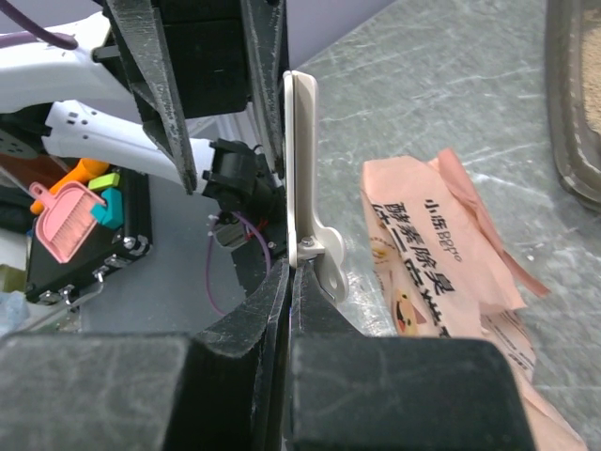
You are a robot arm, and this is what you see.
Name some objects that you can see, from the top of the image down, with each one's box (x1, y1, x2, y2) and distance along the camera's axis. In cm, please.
pink plastic bag: [362, 149, 587, 451], 31.7 cm
black case: [25, 169, 152, 304], 67.8 cm
yellow-green block: [88, 173, 120, 191], 72.8 cm
pink dustpan: [29, 181, 105, 263], 74.3 cm
teal block: [100, 188, 124, 230], 67.1 cm
teal block: [90, 204, 106, 224], 69.2 cm

